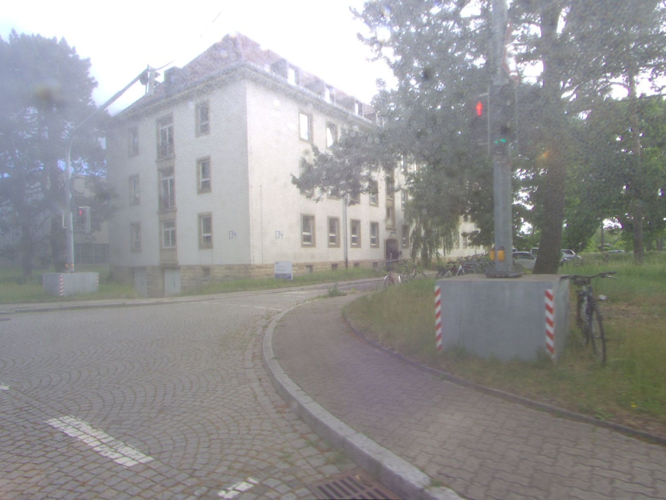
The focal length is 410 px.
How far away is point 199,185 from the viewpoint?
2729 centimetres

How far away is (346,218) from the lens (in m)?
32.1

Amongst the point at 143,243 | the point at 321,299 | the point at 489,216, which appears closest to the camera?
the point at 321,299

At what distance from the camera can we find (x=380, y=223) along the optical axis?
119 feet

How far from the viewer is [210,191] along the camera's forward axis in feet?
87.2

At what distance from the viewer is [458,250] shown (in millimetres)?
52465

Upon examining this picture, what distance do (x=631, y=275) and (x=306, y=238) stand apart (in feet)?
67.4

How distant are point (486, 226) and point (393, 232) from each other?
13286 mm

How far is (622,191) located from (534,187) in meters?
14.2

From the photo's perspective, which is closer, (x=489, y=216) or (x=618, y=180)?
(x=618, y=180)

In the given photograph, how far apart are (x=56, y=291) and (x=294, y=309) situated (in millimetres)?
11126

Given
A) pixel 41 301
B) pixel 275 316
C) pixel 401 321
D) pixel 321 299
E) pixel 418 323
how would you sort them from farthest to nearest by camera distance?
pixel 41 301 > pixel 321 299 > pixel 275 316 > pixel 401 321 > pixel 418 323

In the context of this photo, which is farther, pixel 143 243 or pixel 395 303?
pixel 143 243

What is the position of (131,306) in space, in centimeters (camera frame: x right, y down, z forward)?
(-675, 184, 1410)

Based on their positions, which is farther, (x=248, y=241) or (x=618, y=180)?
(x=248, y=241)

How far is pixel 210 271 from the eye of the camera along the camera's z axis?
1054 inches

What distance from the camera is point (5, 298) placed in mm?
16280

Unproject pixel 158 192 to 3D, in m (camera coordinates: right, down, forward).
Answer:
(-12.47, -3.97, 30.16)

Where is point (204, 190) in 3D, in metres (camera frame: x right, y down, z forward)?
(-8.23, -3.70, 26.89)

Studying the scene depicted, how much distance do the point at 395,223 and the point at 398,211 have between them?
128 cm

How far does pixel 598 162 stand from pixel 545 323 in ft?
22.2

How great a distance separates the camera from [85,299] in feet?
52.6

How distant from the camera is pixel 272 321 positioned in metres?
10.1
